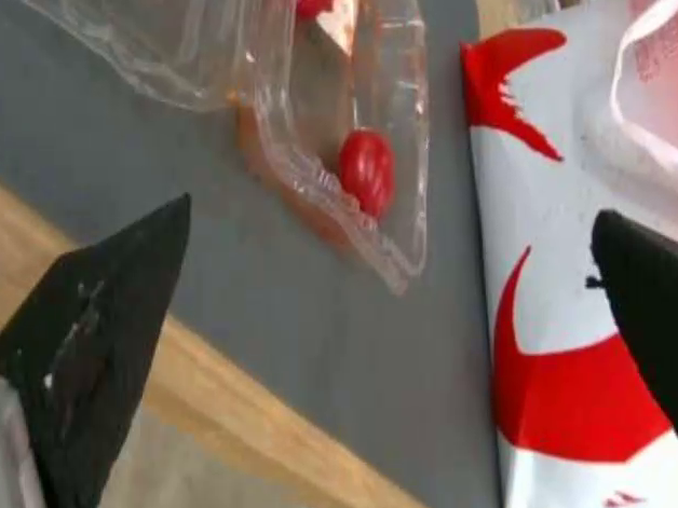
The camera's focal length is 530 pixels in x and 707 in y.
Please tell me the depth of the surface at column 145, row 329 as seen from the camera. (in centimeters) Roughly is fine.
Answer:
10
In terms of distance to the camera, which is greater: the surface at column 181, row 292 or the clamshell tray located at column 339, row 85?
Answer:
clamshell tray located at column 339, row 85
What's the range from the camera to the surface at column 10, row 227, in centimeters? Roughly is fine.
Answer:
11
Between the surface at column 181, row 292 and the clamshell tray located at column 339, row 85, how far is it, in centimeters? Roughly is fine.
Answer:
12
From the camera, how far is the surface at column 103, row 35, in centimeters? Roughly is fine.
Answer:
13
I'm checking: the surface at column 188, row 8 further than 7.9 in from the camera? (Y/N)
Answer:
N
